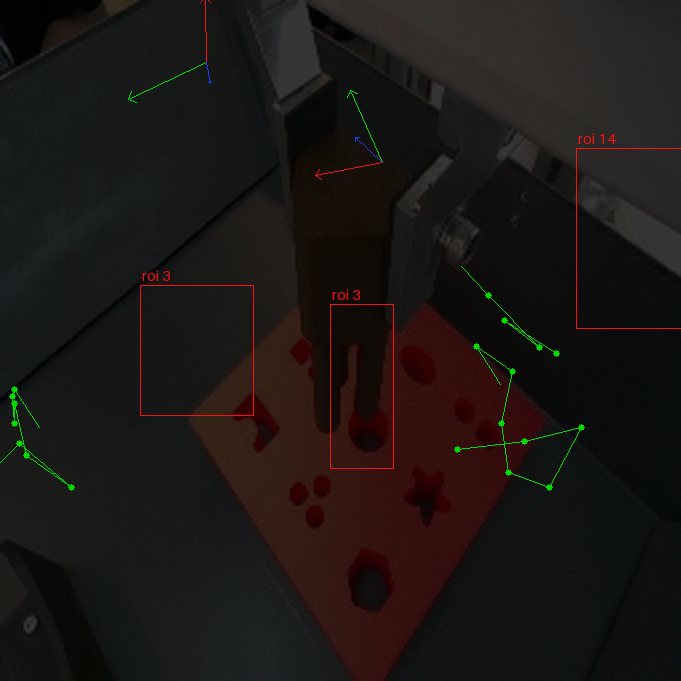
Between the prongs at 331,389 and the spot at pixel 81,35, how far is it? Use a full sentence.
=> As the crow flies, the spot at pixel 81,35 to the prongs at 331,389 is 495 millimeters.
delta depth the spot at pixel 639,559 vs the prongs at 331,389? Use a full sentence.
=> Depth-wise, the spot at pixel 639,559 exceeds the prongs at 331,389 by 192 millimeters.
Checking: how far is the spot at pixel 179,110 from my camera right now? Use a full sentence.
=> The distance between the camera and the spot at pixel 179,110 comes out to 519 millimeters.
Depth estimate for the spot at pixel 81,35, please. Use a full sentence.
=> In camera coordinates, the spot at pixel 81,35 has a depth of 467 millimeters.
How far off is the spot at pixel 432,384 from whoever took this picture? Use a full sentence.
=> The spot at pixel 432,384 is at a depth of 384 millimeters.
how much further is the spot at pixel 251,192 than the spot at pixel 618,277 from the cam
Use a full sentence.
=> Compared with the spot at pixel 618,277, the spot at pixel 251,192 is farther from the lens by 237 millimeters.
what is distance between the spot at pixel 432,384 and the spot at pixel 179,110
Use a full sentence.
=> The vector from the spot at pixel 432,384 to the spot at pixel 179,110 has a length of 401 millimeters.
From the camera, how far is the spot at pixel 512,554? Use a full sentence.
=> The image puts the spot at pixel 512,554 at a depth of 368 millimeters.
